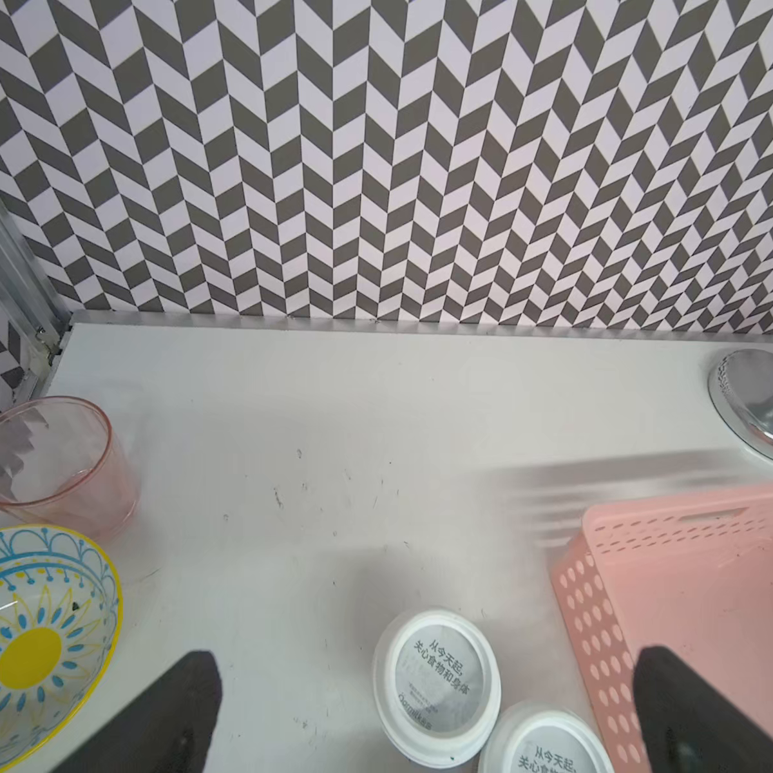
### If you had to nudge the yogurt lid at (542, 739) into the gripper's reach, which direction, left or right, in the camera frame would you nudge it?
left

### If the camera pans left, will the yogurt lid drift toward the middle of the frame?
no

